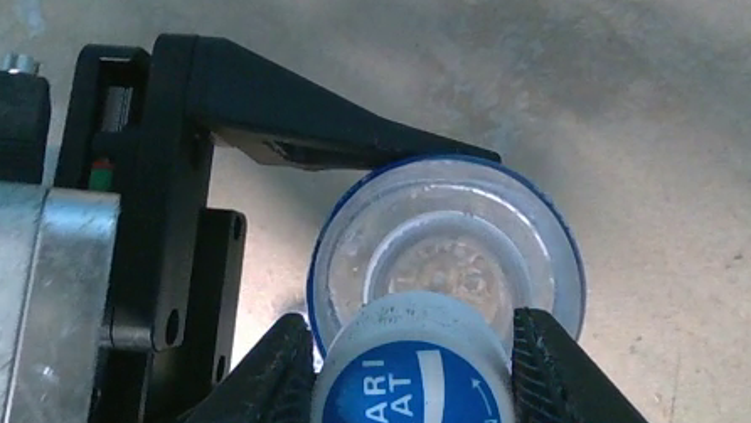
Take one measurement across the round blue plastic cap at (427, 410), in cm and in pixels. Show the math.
Actual size ≈ 2.7 cm
Opposite edges: (312, 410), (512, 410)
Apparent size = 512 - 312 = 200 px
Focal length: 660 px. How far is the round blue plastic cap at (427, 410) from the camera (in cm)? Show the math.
Depth = focal length × actual size / apparent size = 660 × 2.7 / 200 = 8.9 cm
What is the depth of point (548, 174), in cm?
26.2
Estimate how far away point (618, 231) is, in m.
0.255
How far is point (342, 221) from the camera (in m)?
0.158
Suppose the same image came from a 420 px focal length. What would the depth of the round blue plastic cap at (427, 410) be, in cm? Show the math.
Depth = focal length × actual size / apparent size = 420 × 2.7 / 200 = 5.7 cm
